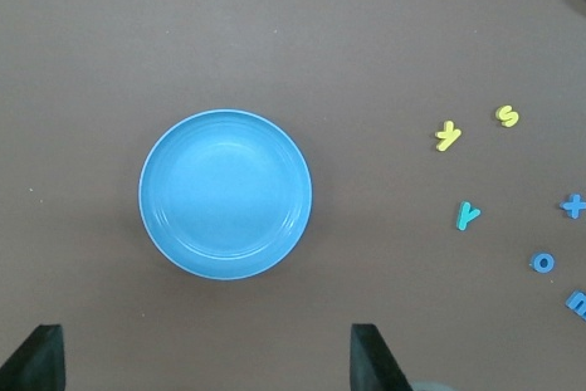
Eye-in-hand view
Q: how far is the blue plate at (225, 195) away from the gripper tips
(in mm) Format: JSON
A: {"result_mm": 410}
